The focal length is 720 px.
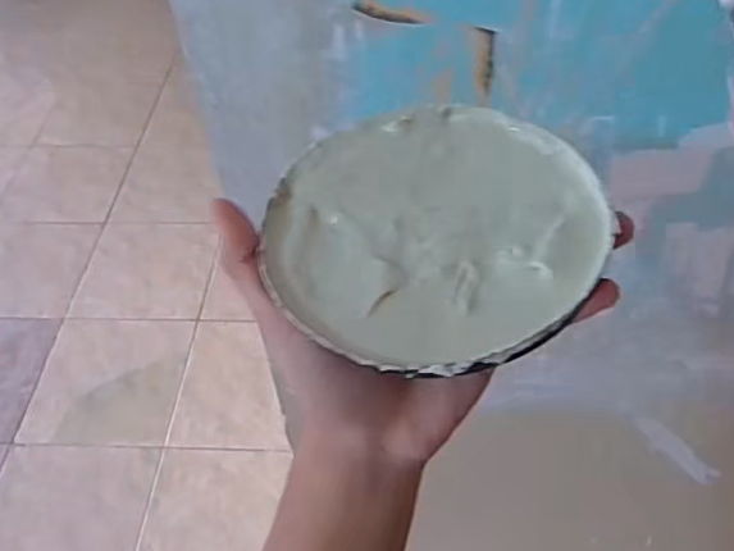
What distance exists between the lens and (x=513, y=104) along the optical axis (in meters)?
0.478

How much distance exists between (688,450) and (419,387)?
59.7 centimetres

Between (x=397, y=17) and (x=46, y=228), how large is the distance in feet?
6.533

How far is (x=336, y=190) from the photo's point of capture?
341 mm

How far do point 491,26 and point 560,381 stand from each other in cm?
39.7

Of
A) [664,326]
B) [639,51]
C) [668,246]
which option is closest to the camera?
[639,51]

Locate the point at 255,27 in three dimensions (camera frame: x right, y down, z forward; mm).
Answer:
(-69, -153, 446)

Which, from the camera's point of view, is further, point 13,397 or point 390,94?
point 13,397

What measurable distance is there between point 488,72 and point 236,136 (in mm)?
179

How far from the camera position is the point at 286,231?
0.328 meters

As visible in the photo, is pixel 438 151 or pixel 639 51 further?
pixel 639 51

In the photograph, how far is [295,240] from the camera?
0.326m

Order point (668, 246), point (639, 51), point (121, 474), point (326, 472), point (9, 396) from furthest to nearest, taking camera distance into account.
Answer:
1. point (9, 396)
2. point (121, 474)
3. point (668, 246)
4. point (639, 51)
5. point (326, 472)

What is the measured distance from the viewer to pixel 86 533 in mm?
1592

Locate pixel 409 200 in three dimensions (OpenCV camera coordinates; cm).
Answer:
(2.0, -3.5, 33.6)

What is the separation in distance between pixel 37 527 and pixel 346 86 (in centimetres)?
150.2

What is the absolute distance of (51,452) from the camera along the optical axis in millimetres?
1692

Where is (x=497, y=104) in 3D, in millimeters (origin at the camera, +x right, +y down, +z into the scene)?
(86, -113, 476)

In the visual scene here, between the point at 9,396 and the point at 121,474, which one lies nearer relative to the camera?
the point at 121,474

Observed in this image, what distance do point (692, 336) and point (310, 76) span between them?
0.417 meters

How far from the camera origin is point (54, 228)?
7.123 feet

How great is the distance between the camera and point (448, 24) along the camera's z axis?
44.0cm

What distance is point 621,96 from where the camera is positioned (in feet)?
1.521
